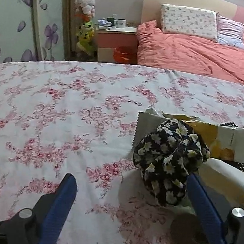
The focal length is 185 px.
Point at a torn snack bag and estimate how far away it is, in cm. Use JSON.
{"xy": [221, 136], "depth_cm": 20.3}
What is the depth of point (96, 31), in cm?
178.7
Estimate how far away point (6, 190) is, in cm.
15.8
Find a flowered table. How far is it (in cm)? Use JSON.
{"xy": [13, 121], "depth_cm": 23.6}
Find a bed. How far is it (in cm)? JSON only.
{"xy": [208, 61], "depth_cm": 127.2}
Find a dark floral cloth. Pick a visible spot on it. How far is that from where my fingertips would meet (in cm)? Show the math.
Where the fingertips would meet: pixel (132, 179), depth ≈ 13.1 cm
Dark floral cloth: pixel (169, 160), depth ≈ 14.1 cm
Ahead = object depth − fingertip depth = 14.1 − 13.1 = 1.0 cm
Right of the fingertips ≈ 2.9 cm
Down from the fingertips ≈ -1.2 cm
Total distance = √(ahead² + right² + down²) = √(1.0² + 2.9² + (-1.2)²) = 3.3 cm
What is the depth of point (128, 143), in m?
0.228
